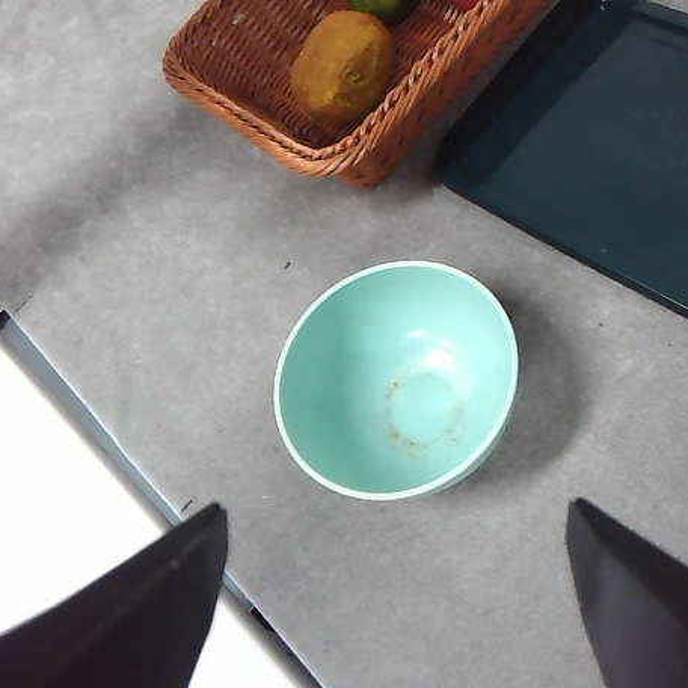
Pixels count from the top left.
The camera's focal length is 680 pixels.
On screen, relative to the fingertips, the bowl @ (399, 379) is higher.
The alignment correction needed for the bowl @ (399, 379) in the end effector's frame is 0.1 inches right and 2.9 inches down.
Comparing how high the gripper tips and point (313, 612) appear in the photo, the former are higher.
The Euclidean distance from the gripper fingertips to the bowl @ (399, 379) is 10.0 inches.
